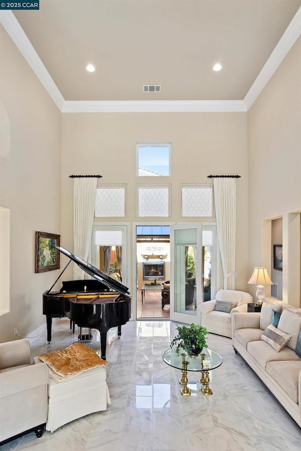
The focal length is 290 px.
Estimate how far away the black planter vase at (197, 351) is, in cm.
357.4
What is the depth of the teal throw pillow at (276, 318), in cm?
413.7
